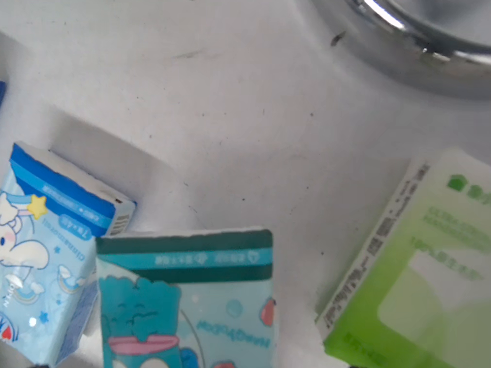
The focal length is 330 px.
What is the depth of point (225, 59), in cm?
13.6
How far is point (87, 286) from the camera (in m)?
0.134
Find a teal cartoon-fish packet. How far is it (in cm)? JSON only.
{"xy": [187, 337], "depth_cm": 9.1}
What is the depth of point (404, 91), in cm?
12.3
